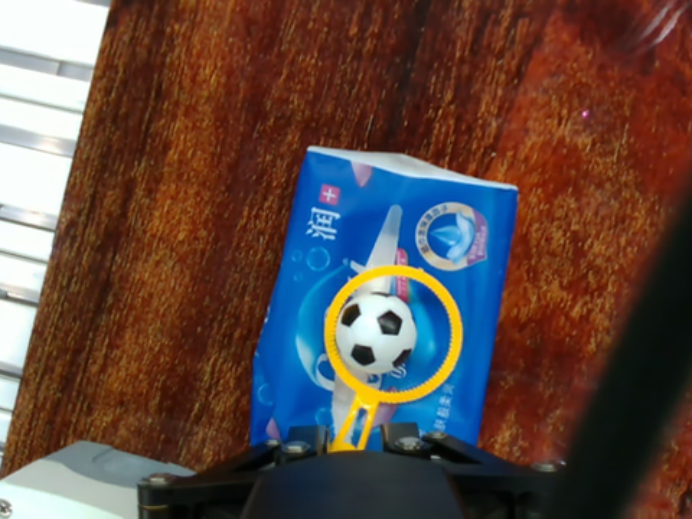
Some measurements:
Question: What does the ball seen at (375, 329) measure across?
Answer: Around 3.3 cm across.

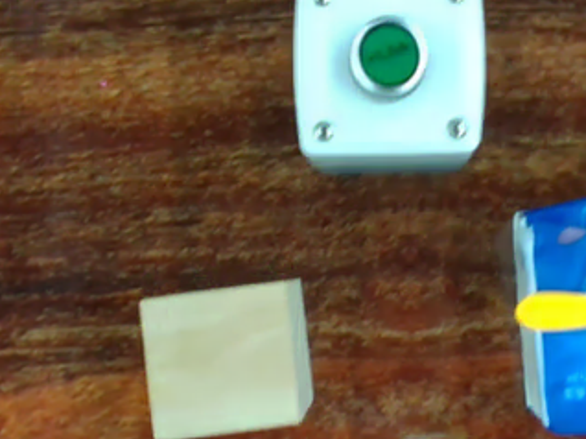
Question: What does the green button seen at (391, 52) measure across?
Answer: Around 2.4 cm across.

